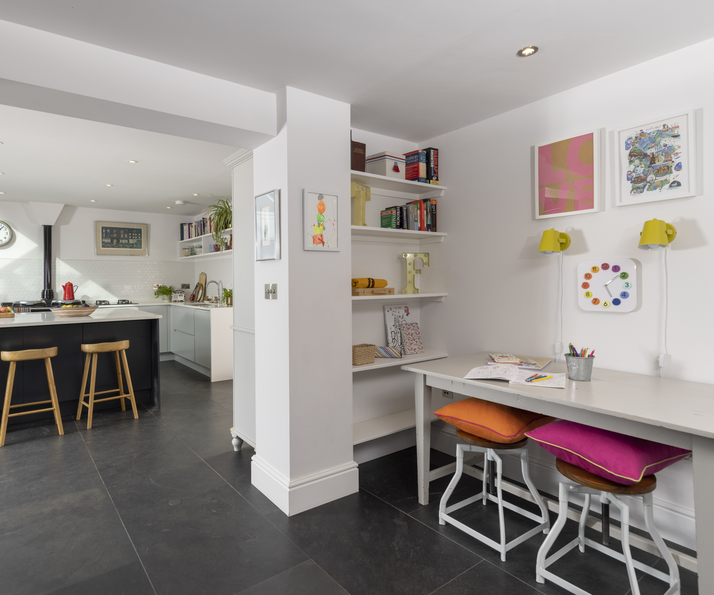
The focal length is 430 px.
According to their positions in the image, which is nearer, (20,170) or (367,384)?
(367,384)

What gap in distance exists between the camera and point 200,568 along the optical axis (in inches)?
78.7

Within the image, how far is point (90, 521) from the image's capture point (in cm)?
241

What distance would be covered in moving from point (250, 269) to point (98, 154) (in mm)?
2279

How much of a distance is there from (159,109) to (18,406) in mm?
3386

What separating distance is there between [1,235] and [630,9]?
314 inches

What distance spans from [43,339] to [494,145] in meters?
4.44

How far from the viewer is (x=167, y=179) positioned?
204 inches

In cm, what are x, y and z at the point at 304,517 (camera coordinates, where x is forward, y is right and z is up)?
(244, -30, -125)

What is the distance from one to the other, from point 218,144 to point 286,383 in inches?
95.5

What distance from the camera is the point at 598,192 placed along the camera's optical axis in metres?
2.47

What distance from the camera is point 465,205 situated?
3.26m

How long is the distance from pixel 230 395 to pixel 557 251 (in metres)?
4.02

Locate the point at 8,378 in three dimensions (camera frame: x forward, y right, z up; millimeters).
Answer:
(3648, -2969, -691)

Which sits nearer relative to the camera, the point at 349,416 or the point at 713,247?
the point at 713,247

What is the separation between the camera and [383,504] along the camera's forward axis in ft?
8.42

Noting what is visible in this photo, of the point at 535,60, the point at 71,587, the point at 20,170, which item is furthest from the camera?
the point at 20,170

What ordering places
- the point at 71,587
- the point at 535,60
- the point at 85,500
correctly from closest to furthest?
the point at 71,587, the point at 535,60, the point at 85,500

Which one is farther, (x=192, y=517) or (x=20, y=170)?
(x=20, y=170)

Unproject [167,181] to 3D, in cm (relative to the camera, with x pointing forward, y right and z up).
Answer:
(525, -233, 143)

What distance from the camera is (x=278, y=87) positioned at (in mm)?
2473

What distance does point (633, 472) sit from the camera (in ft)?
5.30

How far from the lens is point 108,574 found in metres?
1.97
